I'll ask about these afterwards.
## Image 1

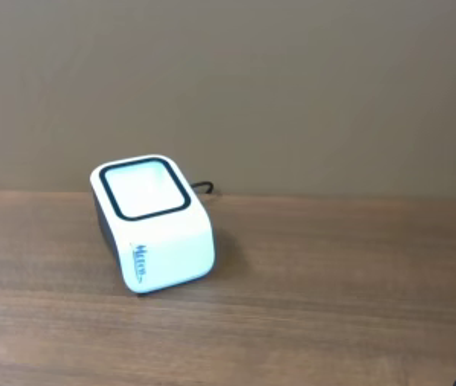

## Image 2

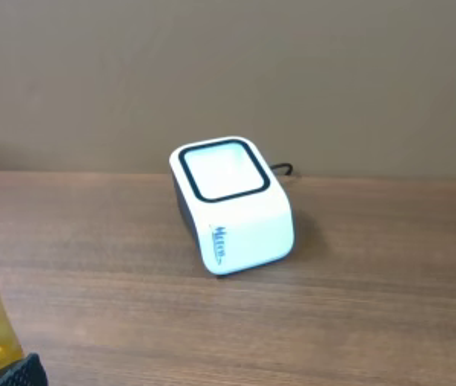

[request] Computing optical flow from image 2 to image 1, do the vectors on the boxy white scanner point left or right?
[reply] Left.
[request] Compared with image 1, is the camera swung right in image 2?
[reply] No.
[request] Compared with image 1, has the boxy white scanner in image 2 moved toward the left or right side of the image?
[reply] Right.
